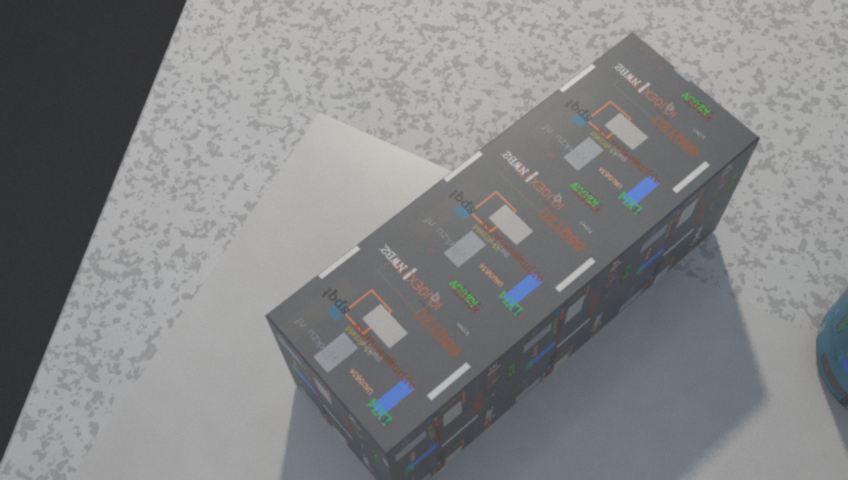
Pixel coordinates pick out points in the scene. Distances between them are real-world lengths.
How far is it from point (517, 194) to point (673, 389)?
119 mm

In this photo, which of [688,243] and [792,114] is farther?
[792,114]

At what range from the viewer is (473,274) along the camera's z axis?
1.262 feet

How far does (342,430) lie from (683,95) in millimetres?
192

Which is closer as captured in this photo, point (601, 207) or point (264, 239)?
point (601, 207)

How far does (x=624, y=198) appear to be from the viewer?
39.7 centimetres

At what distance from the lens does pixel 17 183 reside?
126.5 cm

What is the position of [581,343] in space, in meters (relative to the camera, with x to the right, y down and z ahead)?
(0.068, 0.045, 0.451)

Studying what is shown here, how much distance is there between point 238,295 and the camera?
473mm

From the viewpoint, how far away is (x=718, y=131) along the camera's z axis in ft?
1.34

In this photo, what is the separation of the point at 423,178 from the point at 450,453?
0.451 feet

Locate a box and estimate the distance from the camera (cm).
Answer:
(512,261), 38.7 cm

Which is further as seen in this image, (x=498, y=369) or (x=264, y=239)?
(x=264, y=239)

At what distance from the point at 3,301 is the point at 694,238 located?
0.95 m

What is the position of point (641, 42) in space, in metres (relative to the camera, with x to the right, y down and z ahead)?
(0.090, -0.082, 0.429)

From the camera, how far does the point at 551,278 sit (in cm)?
38.3

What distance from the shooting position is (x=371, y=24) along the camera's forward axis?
1.771 ft

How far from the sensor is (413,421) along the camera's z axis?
361mm
